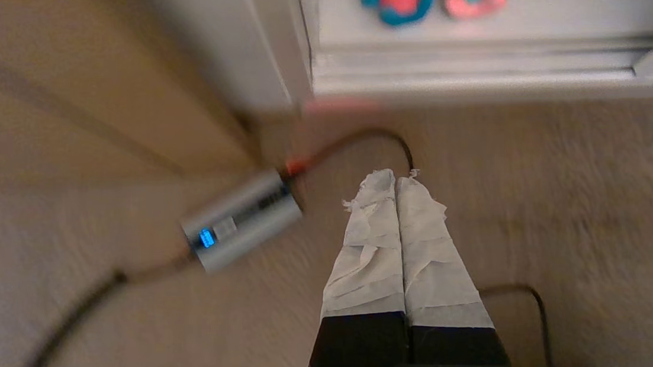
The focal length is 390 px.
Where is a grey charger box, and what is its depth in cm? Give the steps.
Pixel: (244, 218)
Edges: (192, 250), (289, 191)
Span in the image = √((289 − 192)² + (250 − 191)²) = 114 px
Real span ≈ 22.5 cm
Distance from the camera = focal length × real span / span in the image = 390 × 22.5 / 114 = 77.0 cm
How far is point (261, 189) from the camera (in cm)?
78.8
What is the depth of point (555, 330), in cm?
78.6
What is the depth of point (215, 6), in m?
0.506
